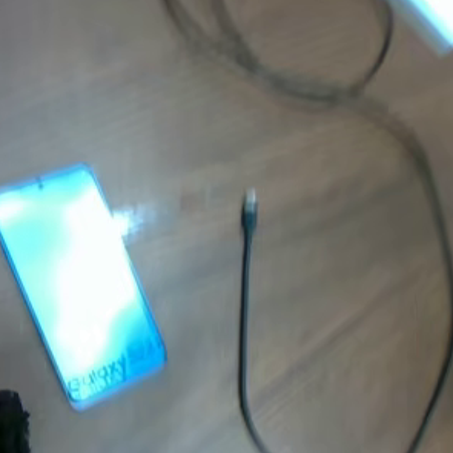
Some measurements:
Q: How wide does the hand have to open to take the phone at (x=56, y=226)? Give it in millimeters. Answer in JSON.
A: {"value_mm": 74}
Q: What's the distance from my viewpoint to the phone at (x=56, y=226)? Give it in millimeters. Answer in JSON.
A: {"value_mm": 357}
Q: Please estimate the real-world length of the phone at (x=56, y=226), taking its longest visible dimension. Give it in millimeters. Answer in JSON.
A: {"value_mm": 164}
